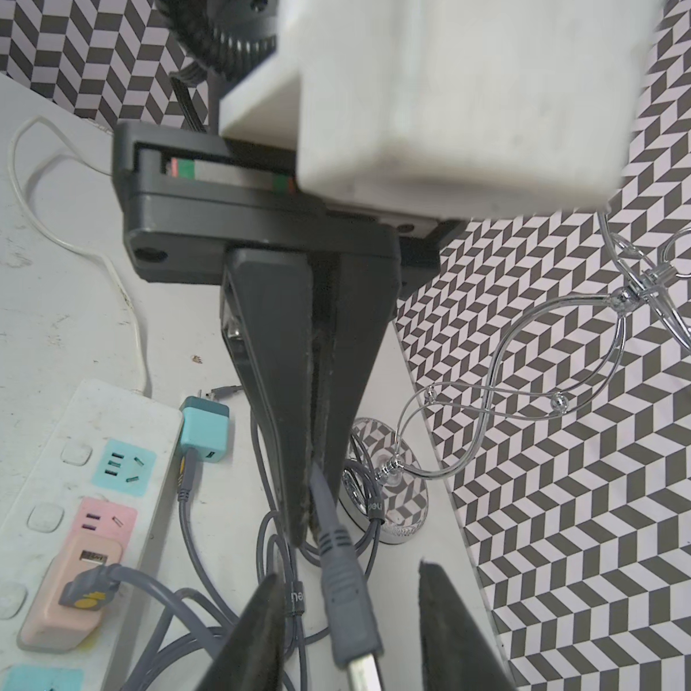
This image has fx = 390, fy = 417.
Query: the white power strip at (111, 421) less than 24 inches from the end effector fingertips
Format: JSON
Result: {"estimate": true}
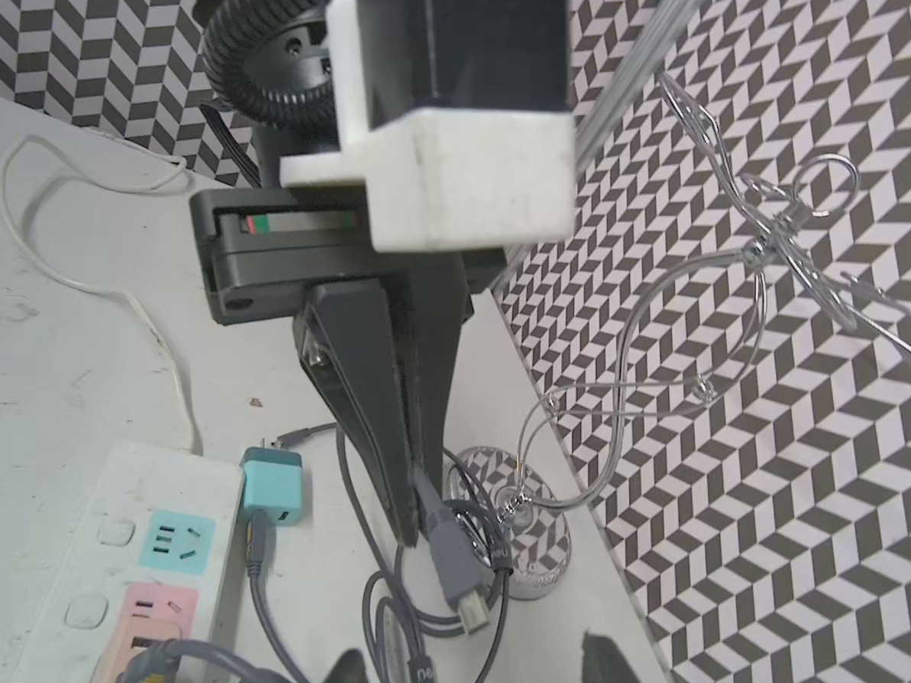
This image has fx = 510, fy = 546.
Query: the white power strip at (161, 489) less than 20 inches from the end effector fingertips
Format: JSON
Result: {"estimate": true}
